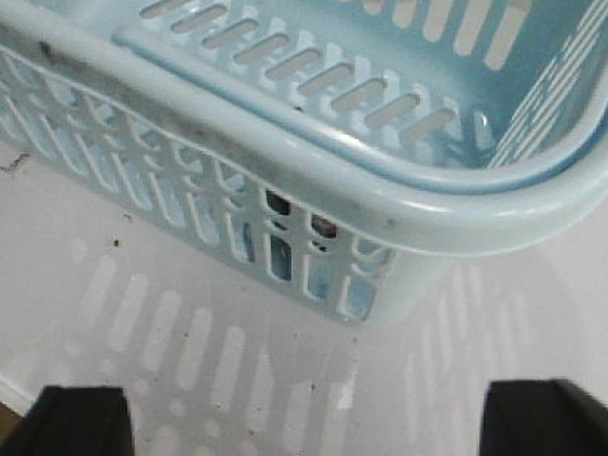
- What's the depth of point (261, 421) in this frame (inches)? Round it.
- The camera is 14 in from point (261, 421).
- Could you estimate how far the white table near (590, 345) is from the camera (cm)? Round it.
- Approximately 37 cm.
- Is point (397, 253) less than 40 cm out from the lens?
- yes
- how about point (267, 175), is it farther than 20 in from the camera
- no
